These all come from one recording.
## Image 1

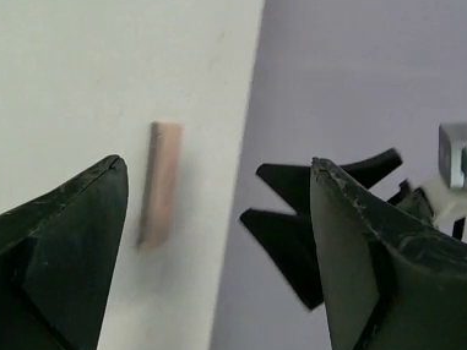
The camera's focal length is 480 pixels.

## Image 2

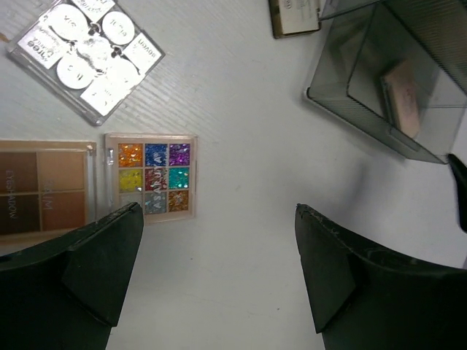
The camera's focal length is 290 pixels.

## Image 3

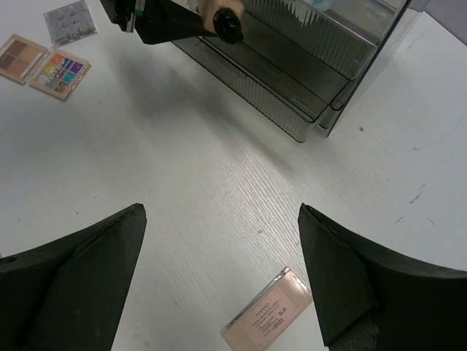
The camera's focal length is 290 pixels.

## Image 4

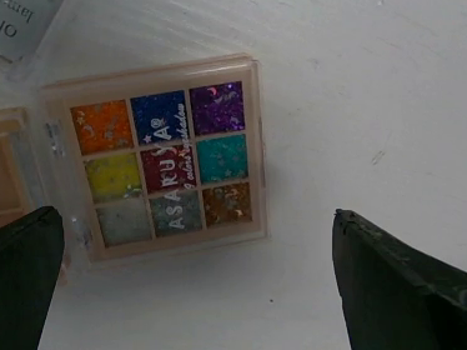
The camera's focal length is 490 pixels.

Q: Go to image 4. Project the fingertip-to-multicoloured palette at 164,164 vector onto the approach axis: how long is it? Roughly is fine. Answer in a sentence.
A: For the fingertips to be even with the multicoloured palette at 164,164, the arm must advance 1 in.
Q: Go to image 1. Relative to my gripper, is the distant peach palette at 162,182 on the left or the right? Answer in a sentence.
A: Measured against the claw, the distant peach palette at 162,182 lies left.
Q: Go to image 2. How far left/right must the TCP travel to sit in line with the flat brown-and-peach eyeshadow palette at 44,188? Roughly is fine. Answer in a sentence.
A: The side-to-side move that centers the gripper on the flat brown-and-peach eyeshadow palette at 44,188 is 4 in to the left.
